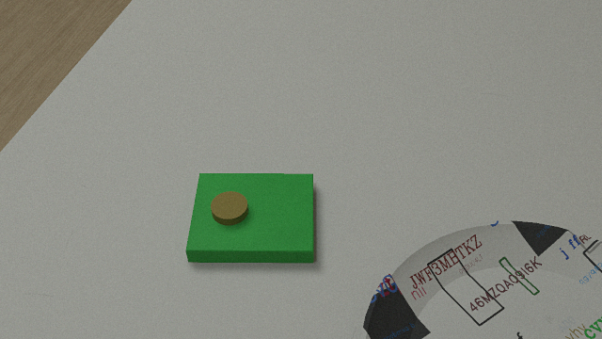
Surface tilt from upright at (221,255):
1 deg
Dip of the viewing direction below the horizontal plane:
46 deg
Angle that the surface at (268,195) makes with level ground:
0 deg
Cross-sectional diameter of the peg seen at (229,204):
1.0 inches
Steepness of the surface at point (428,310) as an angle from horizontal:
1 deg
